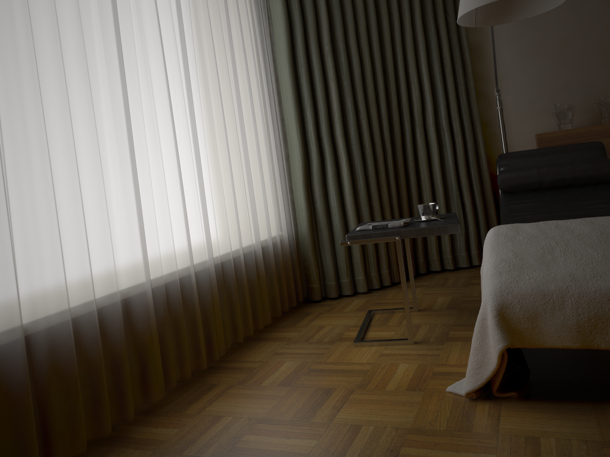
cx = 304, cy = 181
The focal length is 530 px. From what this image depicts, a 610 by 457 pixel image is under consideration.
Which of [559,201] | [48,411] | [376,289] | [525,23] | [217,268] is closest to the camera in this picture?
[48,411]

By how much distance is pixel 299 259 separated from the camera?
11.2 feet

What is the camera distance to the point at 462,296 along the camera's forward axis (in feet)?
10.1

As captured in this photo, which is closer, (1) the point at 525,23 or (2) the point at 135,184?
(2) the point at 135,184

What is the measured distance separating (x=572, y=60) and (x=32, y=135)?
3.62 meters

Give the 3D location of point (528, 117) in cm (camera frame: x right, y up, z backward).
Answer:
(169, 48, -397)

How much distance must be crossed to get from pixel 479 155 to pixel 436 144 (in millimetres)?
375

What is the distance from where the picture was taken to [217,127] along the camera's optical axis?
270 centimetres

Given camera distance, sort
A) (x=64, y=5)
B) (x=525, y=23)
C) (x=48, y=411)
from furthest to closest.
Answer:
(x=525, y=23)
(x=64, y=5)
(x=48, y=411)

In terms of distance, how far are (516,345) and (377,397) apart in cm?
52

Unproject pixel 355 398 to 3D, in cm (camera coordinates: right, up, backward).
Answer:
(18, -78, -188)

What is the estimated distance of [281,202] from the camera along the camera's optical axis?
3203mm

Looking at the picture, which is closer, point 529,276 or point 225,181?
point 529,276

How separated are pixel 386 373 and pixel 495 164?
97.4 inches

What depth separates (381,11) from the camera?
144 inches

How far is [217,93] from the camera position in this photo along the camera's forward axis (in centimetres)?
270

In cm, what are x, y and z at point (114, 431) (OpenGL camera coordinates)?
(-68, -90, -188)

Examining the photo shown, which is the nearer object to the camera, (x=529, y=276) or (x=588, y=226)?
(x=529, y=276)

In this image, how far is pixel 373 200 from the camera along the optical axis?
353 cm

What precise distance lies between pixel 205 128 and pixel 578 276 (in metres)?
1.74

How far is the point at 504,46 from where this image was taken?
158 inches

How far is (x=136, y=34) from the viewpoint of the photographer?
2.20 meters

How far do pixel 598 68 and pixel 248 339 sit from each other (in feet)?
10.1
